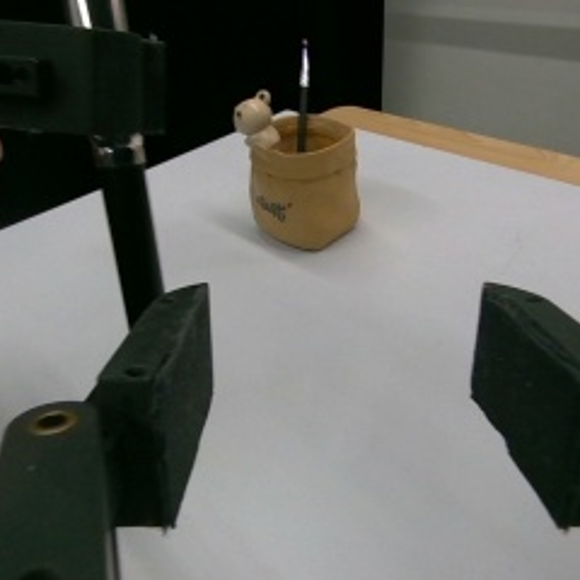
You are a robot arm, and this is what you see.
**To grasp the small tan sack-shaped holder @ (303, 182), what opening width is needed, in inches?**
3.0 inches

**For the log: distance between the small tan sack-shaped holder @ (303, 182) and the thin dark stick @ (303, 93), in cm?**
8.4 centimetres

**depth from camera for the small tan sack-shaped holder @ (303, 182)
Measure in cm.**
35.5 centimetres

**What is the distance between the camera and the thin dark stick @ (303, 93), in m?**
0.393 metres

